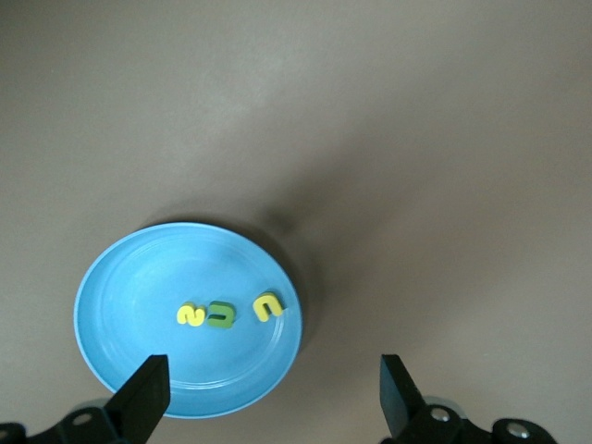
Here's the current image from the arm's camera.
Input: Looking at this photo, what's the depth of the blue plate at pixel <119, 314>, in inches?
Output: About 12.7 in
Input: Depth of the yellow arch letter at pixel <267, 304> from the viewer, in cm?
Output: About 33.4 cm
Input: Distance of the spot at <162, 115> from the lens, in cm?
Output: About 28.8 cm
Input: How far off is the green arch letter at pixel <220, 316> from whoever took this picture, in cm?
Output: About 33.2 cm
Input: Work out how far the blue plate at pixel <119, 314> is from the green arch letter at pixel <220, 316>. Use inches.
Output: About 3.6 in
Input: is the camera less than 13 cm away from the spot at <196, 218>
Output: No
